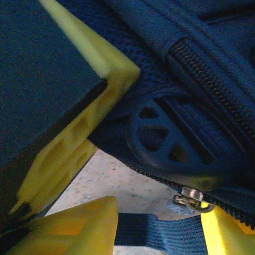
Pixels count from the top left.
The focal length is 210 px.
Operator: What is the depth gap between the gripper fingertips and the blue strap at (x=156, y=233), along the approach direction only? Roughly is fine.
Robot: Approximately 3 centimetres
